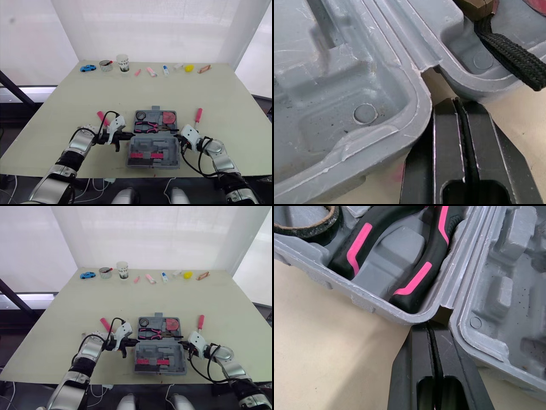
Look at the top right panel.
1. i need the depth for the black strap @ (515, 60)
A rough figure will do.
About 8 centimetres from the camera.
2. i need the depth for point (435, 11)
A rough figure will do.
About 10 centimetres from the camera.
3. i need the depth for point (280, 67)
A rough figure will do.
About 9 centimetres from the camera.
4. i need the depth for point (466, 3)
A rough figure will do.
About 11 centimetres from the camera.
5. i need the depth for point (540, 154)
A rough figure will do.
About 10 centimetres from the camera.
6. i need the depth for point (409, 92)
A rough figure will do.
About 8 centimetres from the camera.
